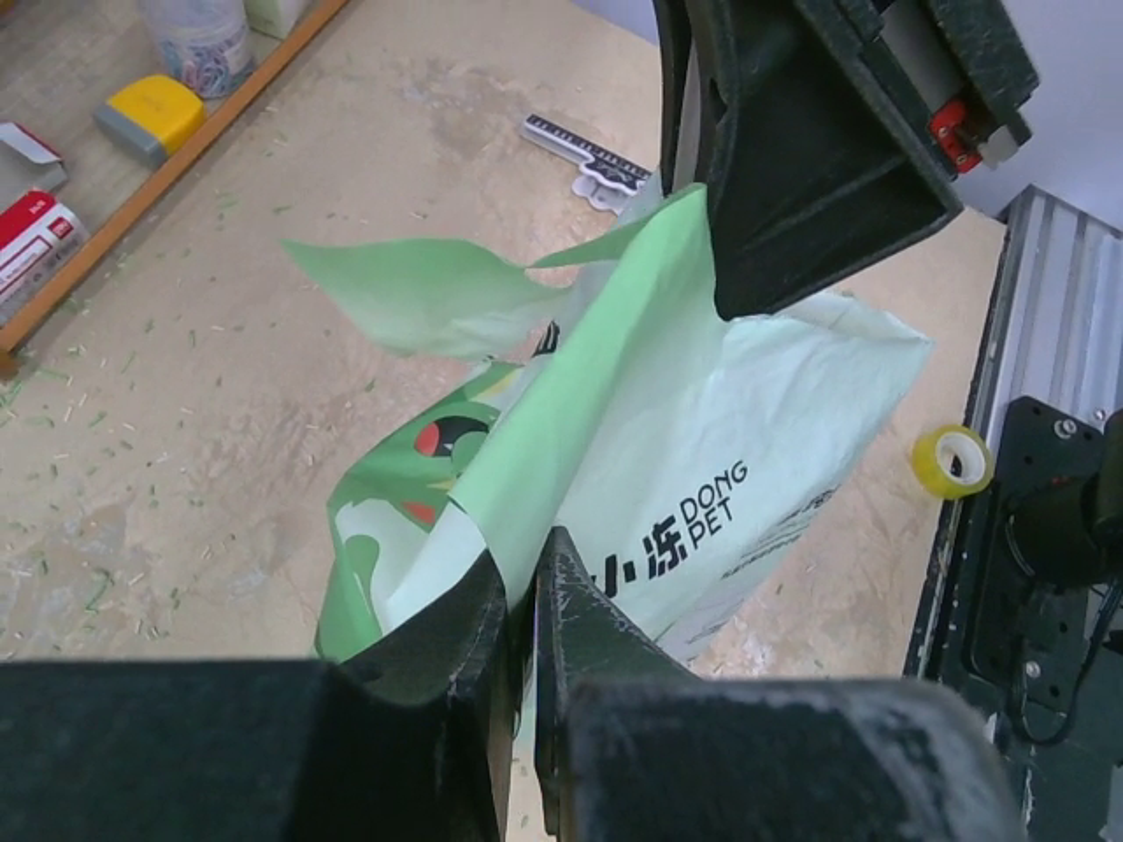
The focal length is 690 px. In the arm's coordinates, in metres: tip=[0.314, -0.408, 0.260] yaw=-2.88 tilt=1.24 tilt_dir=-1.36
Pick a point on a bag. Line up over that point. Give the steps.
Bag: pixel (702, 456)
Where the gripper would land: (532, 541)
Offset right in the picture ≈ 0.047 m
Offset up in the picture ≈ 0.029 m
Picture right, in the arm's axes = (cos(yaw), sin(yaw)) = (cos(-2.88), sin(-2.88)) = (-0.966, -0.259)
Picture up, in the arm's axes = (-sin(yaw), cos(yaw)) = (0.259, -0.966)
Move = offset right × picture right + offset up × picture up = 0.047 × (-0.966, -0.259) + 0.029 × (0.259, -0.966) = (-0.038, -0.040) m
Goal = tip + move = (0.314, -0.408) + (-0.038, -0.040) = (0.276, -0.448) m
Length of the move = √((-0.038)² + (-0.040)²) = 0.055 m
Lined up before the move (within 0.02 m)? 0.055 ≥ 0.02, so no
